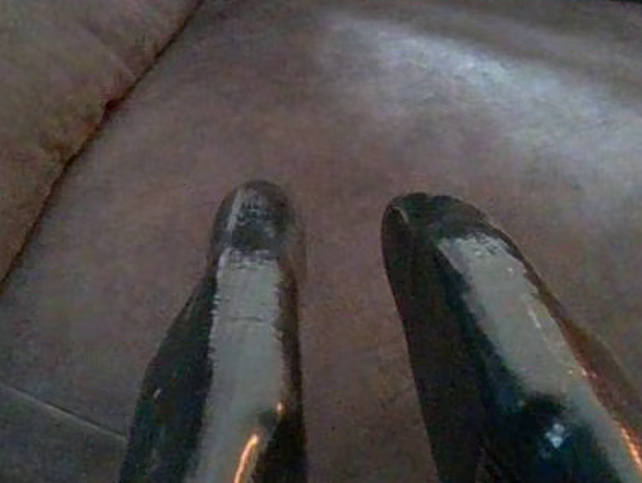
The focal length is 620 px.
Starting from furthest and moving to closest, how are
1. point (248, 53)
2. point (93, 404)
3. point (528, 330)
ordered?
point (248, 53) → point (93, 404) → point (528, 330)

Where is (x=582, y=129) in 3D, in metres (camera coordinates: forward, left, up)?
(0.371, -0.156, 0.068)

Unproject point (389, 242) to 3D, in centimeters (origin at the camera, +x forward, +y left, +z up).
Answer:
(9.9, -1.1, 0.0)

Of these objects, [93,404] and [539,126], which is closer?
[93,404]

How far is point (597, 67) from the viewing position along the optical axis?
1.440 feet

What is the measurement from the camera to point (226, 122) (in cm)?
36.6

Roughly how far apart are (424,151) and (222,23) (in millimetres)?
231

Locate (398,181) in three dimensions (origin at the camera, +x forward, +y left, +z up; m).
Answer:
(0.329, -0.041, 0.033)

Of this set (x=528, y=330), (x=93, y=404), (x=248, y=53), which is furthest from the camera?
(x=248, y=53)

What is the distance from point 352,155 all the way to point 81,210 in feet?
0.497

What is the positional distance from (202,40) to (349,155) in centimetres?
19.1

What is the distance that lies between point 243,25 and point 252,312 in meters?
0.452

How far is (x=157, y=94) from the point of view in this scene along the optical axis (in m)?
0.394

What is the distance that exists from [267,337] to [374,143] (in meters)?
0.299

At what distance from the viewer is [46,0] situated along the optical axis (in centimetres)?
33.7

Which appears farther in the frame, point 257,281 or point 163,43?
point 163,43

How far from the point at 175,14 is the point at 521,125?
0.945 feet

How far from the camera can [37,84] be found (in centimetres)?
31.2

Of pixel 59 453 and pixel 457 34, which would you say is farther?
pixel 457 34

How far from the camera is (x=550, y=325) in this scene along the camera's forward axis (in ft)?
0.207

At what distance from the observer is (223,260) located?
71 mm

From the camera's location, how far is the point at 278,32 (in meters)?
0.457

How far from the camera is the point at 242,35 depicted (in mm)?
456
